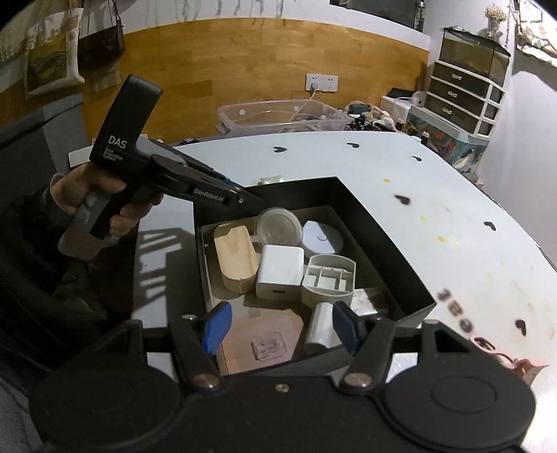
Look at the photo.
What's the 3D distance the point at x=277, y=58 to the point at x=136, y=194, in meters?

1.049 m or so.

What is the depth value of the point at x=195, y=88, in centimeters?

About 90.4 cm from the camera.

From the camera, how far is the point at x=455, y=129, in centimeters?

85.3 cm or so.

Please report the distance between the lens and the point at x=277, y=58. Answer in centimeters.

Looks like 92.1 cm.

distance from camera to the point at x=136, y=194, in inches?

Approximately 7.7 in.

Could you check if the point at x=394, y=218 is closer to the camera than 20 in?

yes

